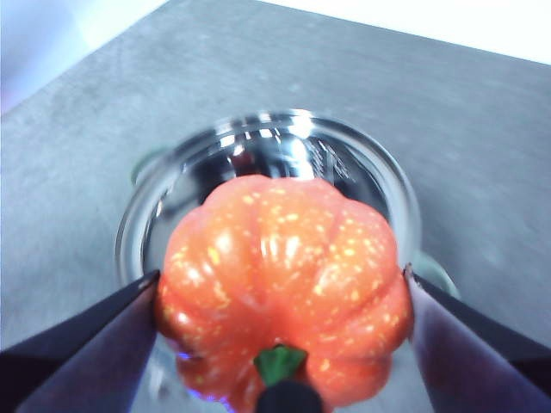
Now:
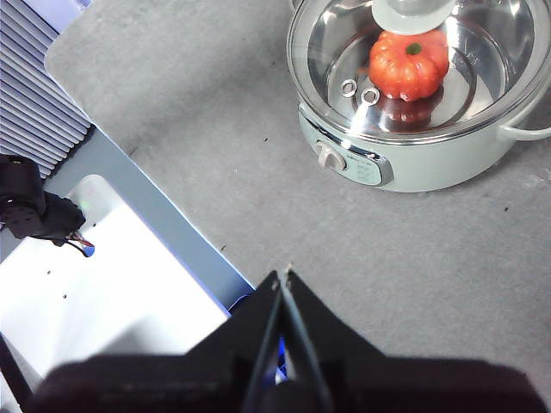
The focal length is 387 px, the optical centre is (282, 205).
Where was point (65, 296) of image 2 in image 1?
out of view
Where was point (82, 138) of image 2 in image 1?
out of view
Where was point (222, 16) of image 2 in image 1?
[79, 183]
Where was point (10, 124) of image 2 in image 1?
out of view
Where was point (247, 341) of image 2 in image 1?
on the gripper
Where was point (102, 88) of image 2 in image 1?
out of view
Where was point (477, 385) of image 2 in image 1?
on the gripper
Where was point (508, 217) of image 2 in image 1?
out of view
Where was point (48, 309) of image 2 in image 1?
out of view
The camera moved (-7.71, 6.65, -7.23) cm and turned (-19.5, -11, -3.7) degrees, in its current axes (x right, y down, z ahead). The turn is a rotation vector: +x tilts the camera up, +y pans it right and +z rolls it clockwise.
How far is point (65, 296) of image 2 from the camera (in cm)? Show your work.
Same point in image 1: out of view, so can't triangulate
Estimated depth ≈ 53.3 cm
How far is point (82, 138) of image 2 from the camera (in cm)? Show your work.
Same point in image 1: out of view, so can't triangulate
Estimated depth ≈ 168.9 cm
